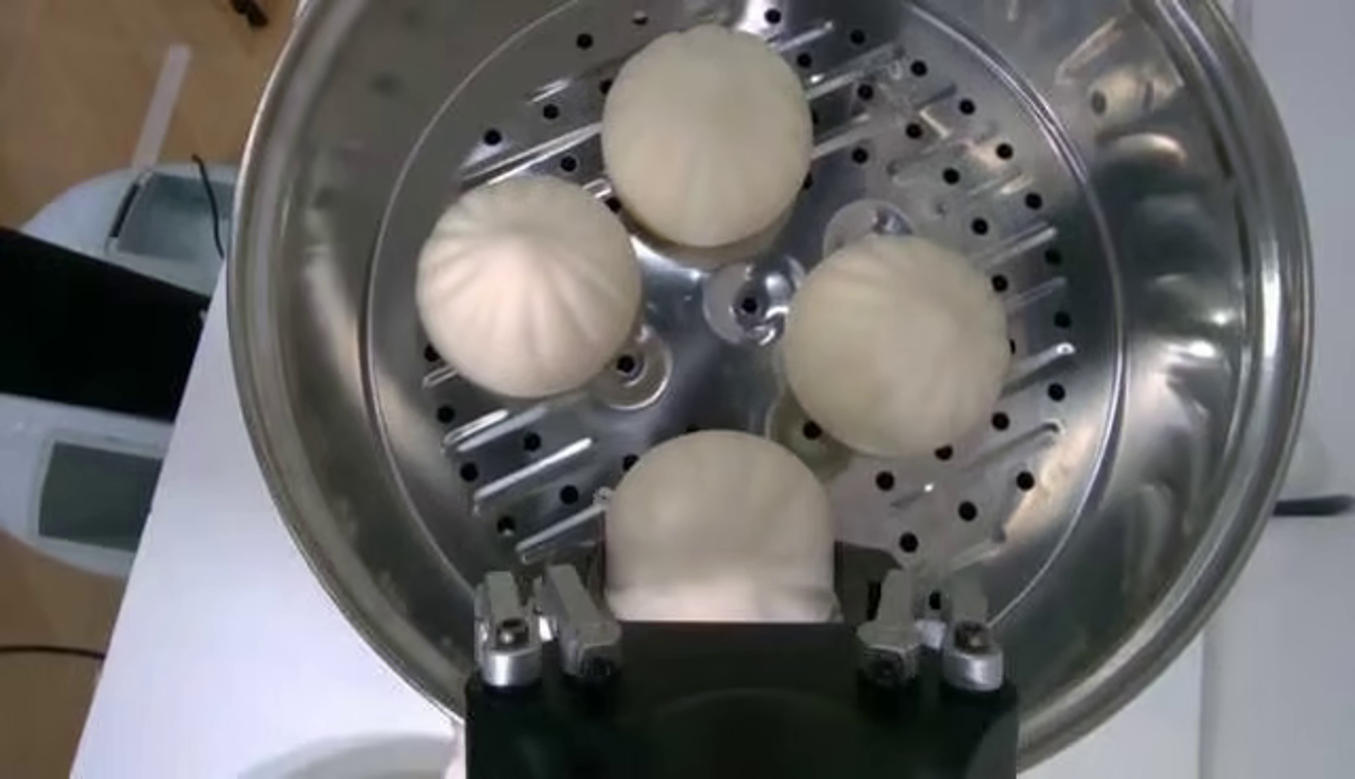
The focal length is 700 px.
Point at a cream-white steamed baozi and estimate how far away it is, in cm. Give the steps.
Pixel: (530, 269)
Edges: (442, 216), (613, 355)
Apparent size = √((613 - 442)² + (355 - 216)²) = 220 px
Actual size ≈ 7.2 cm
Distance = focal length × actual size / apparent size = 700 × 7.2 / 220 = 22.9 cm
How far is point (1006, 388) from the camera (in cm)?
25.7
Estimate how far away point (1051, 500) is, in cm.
24.7
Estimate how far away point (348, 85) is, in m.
0.217
